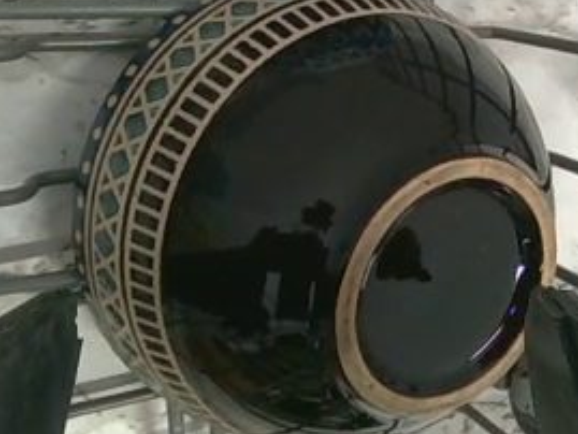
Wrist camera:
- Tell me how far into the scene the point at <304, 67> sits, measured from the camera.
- 158 millimeters
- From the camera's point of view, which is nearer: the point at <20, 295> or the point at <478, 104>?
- the point at <478, 104>
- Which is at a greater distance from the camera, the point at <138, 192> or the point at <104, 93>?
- the point at <104, 93>
